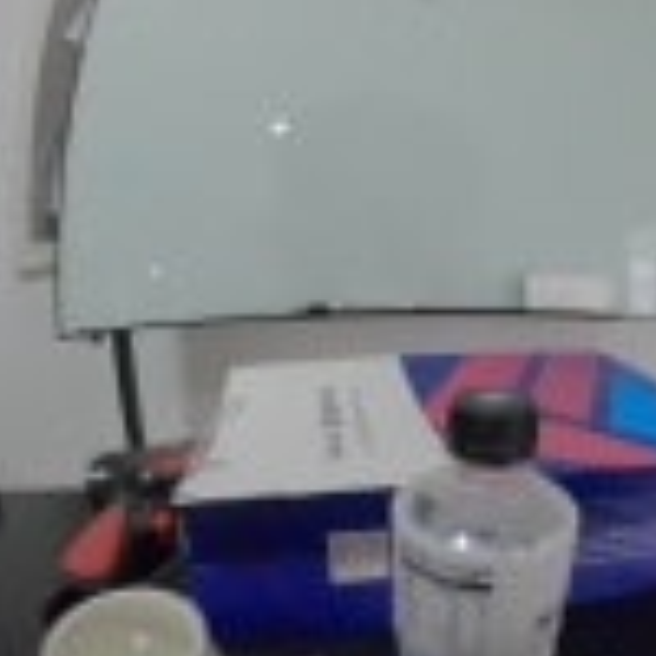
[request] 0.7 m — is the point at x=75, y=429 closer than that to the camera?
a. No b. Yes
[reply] a
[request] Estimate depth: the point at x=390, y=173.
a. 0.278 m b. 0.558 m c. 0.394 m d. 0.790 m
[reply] d
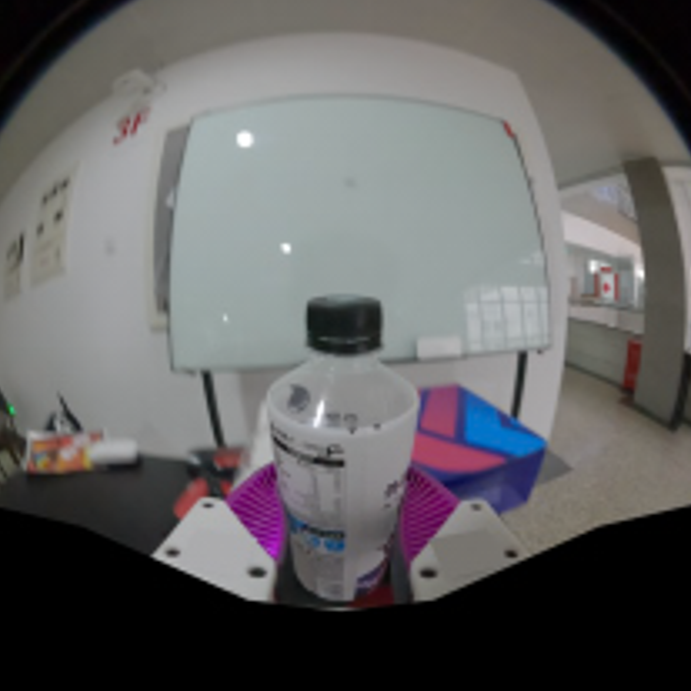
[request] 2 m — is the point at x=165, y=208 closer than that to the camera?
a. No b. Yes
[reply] b
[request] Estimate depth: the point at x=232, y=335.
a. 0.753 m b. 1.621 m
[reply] a
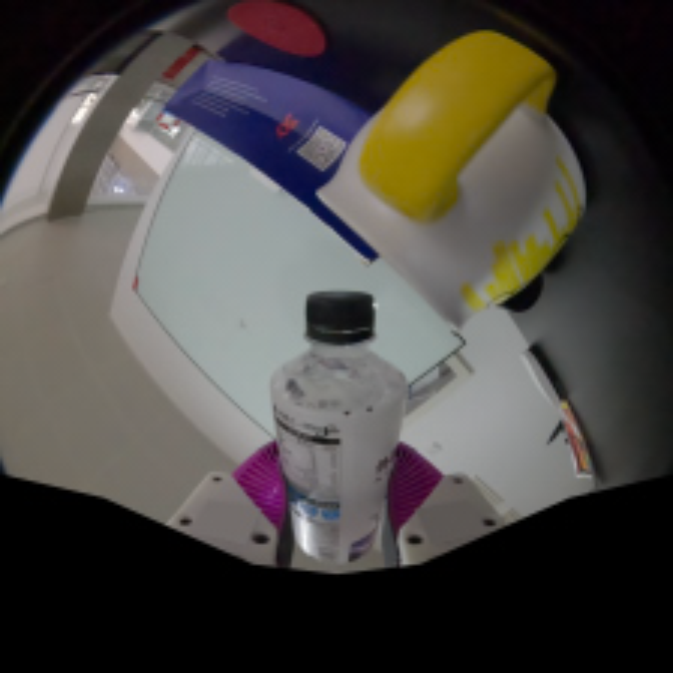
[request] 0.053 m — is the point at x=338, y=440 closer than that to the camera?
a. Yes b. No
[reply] b
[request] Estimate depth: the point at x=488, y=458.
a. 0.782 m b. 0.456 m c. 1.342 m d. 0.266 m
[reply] c
